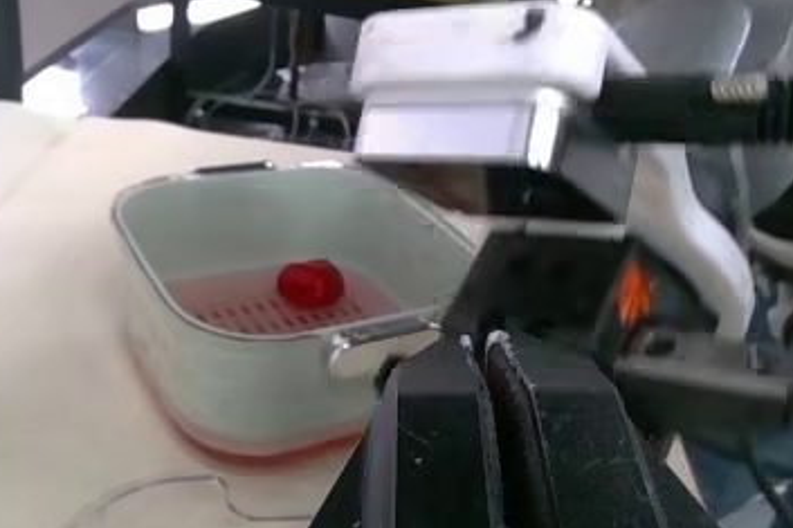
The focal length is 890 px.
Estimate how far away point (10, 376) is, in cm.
40.4
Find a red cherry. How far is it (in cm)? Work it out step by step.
Position in the image: (311, 286)
Edges: (277, 285), (344, 285)
Apparent span = 344 - 277 = 67 px
Actual span ~ 3.5 cm
Depth = focal length * actual span / apparent span = 890 * 3.5 / 67 = 46.5 cm
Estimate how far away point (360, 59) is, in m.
0.145
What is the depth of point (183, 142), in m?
0.662
